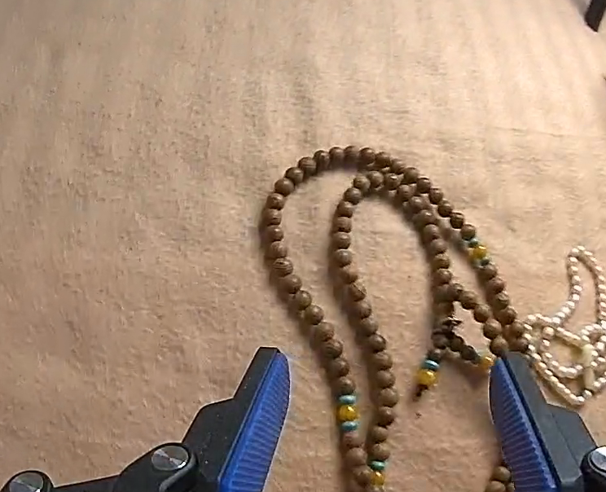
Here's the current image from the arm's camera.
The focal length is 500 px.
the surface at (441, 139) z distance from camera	0.210 m.
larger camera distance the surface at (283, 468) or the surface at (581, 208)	The surface at (581, 208).
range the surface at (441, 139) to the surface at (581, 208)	0.077 m.
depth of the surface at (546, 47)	0.253 m.
